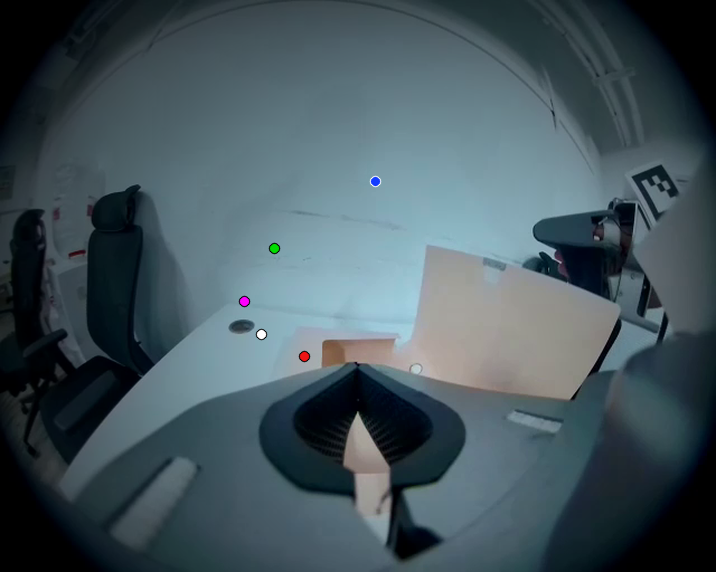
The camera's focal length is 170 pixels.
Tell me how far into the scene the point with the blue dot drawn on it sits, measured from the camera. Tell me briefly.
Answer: It's 46 cm away.
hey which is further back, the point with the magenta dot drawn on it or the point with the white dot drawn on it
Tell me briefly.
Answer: The point with the magenta dot drawn on it is deeper.
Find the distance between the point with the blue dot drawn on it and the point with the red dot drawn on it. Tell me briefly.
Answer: approx 50 cm
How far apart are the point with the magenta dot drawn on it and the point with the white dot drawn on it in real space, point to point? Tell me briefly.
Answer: Looks like 19 cm.
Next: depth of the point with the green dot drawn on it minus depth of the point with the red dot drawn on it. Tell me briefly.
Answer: by 20 cm
